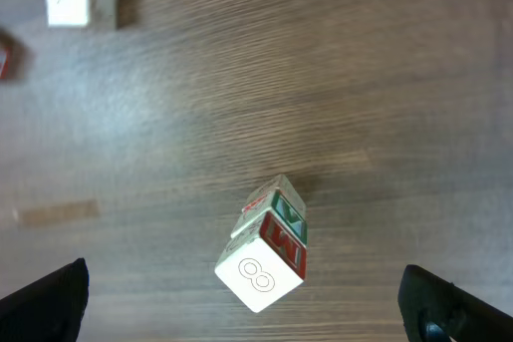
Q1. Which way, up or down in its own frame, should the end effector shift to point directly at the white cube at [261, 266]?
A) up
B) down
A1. B) down

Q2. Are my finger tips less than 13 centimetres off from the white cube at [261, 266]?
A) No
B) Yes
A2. B) Yes

